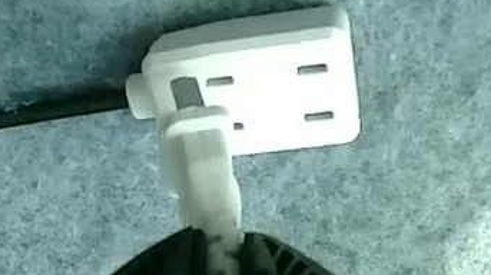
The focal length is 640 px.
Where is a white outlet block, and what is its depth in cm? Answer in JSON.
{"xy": [278, 69], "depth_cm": 14.7}
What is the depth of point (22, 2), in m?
0.16
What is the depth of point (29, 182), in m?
0.18
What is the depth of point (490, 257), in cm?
18.8
